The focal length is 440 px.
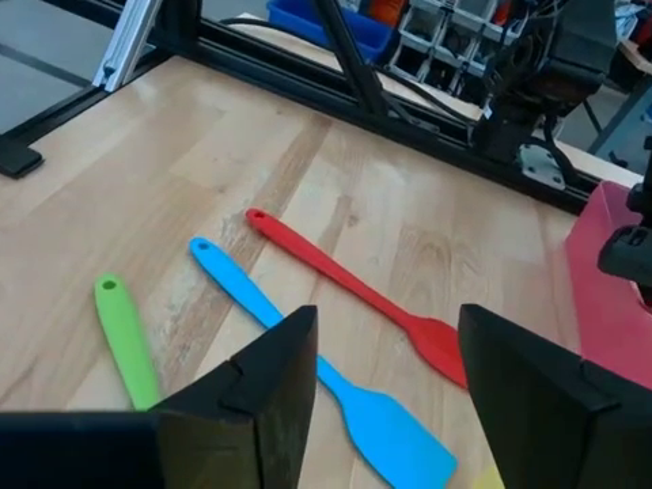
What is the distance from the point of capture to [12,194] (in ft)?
0.94

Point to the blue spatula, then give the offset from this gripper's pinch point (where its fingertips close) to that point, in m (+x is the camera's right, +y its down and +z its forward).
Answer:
[386, 432], offset (0.018, 0.083, 0.130)

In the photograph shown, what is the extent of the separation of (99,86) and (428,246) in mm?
319

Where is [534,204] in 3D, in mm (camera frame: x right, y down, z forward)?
(225, -43, 465)

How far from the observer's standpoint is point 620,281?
306mm

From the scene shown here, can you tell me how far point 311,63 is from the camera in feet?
1.64

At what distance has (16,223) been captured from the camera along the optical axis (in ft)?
0.89

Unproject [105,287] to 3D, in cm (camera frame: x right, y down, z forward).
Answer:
(-12.5, 2.4, 25.5)

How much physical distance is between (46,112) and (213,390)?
37.2cm

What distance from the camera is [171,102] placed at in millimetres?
410

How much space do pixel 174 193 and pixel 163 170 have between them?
28 millimetres

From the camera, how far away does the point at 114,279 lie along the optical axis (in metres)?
0.26

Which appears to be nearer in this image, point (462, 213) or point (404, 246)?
point (404, 246)

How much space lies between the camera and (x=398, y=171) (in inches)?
17.06

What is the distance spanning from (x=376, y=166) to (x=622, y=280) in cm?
22.9

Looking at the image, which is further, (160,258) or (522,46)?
(522,46)

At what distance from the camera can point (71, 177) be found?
311mm
